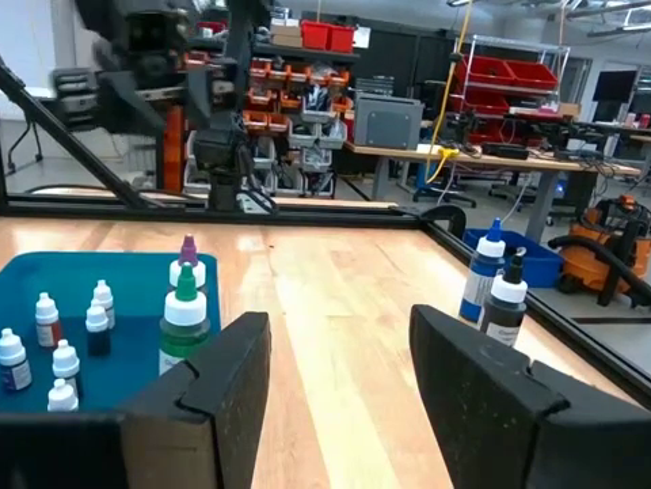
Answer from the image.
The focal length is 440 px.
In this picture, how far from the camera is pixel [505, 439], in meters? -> Approximately 0.068 meters.
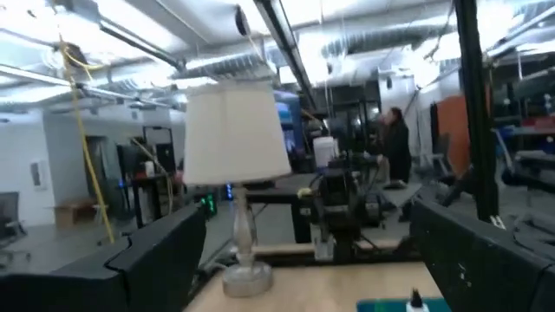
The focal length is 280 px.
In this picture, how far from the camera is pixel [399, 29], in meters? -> Approximately 4.293 meters.
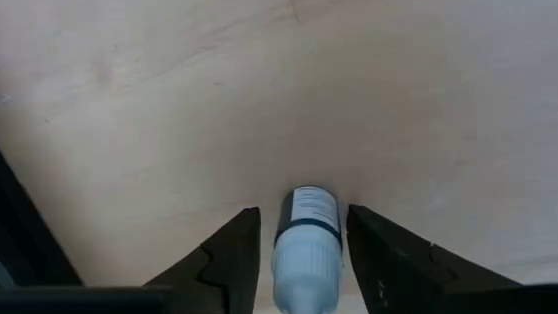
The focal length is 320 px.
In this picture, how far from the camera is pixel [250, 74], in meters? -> Approximately 0.093 meters.
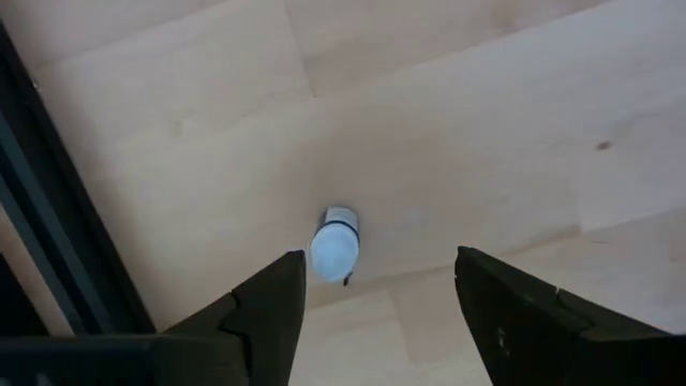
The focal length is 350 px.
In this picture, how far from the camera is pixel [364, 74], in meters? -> Approximately 0.141 meters.
